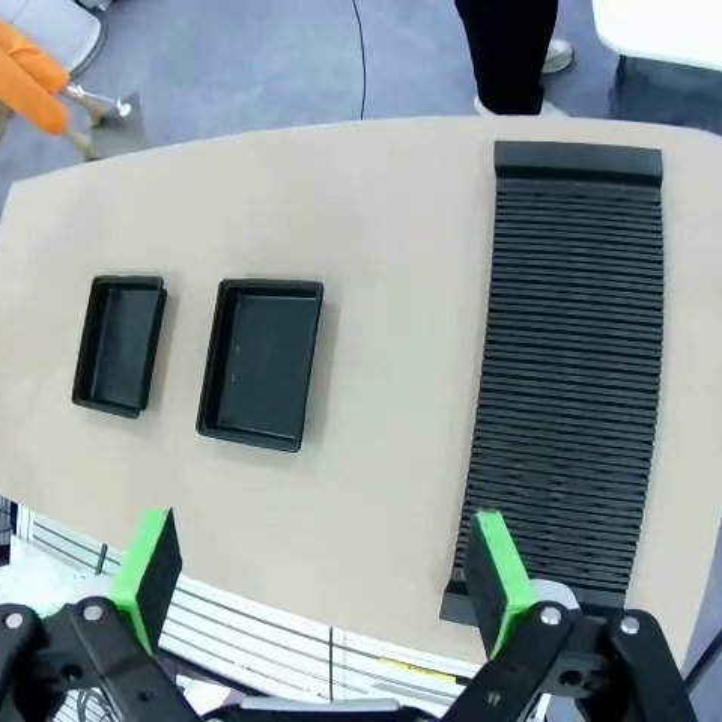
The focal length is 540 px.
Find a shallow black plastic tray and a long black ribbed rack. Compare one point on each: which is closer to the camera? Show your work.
Shallow black plastic tray: at (265, 319), depth: about 64.2 cm
Long black ribbed rack: at (563, 439), depth: about 46.8 cm
Depths: 46.8 < 64.2
Closer to the camera: long black ribbed rack
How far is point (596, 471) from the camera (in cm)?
45.0
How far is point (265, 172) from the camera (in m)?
0.67
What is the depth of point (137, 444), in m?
0.71
